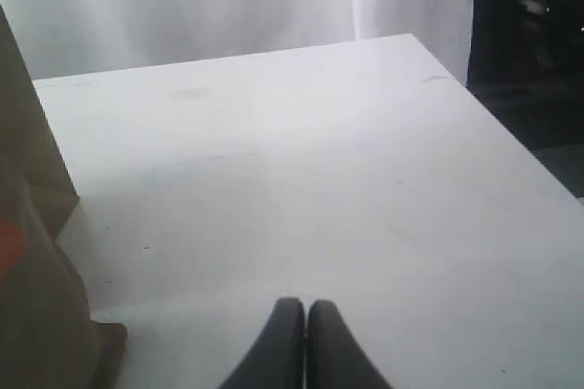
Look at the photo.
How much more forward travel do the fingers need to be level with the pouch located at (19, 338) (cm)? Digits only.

9.5

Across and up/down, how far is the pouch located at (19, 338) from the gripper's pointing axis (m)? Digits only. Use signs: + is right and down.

[-0.125, 0.067]

